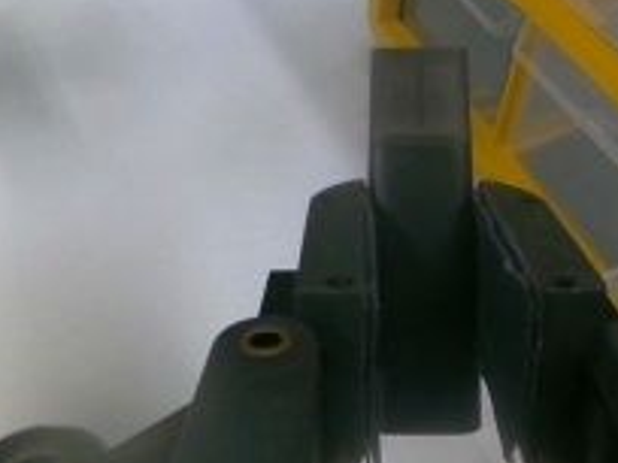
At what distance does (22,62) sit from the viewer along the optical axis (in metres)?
0.42

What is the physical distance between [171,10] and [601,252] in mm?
326

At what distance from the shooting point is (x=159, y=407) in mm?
289

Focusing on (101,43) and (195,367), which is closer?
(195,367)

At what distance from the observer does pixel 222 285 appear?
0.32m

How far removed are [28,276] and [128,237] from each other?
49mm

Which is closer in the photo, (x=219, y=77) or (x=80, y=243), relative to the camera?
(x=80, y=243)

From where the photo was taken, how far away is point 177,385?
0.29 meters

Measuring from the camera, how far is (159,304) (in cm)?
31.8

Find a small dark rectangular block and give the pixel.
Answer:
[419, 137]

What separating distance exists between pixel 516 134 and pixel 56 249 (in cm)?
23.8

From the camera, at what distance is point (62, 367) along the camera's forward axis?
301mm

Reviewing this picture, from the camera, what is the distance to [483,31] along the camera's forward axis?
323 mm

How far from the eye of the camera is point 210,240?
340 millimetres

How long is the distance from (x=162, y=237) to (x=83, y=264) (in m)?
0.04

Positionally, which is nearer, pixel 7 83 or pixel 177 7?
pixel 7 83

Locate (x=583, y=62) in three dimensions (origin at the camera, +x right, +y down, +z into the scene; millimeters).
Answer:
(110, -68, 252)

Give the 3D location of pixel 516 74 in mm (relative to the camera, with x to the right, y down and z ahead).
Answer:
(99, -75, 302)
